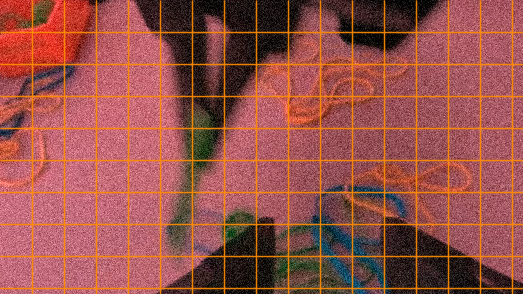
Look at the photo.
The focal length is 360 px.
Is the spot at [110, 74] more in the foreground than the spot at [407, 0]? No.
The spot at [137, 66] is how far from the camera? Around 17 in.
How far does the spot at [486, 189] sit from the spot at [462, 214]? Around 1 in.
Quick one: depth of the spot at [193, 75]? Around 6 in.
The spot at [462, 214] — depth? Around 9 in.
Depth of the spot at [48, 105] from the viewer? Around 17 in.
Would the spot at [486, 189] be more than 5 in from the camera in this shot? Yes.
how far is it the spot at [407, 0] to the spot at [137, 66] Around 14 in.
